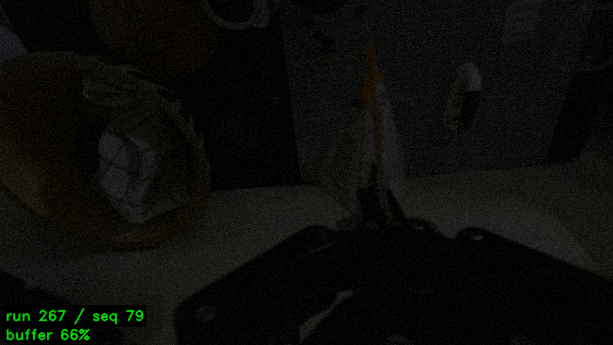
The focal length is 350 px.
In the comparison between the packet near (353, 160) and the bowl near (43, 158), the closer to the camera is the packet.
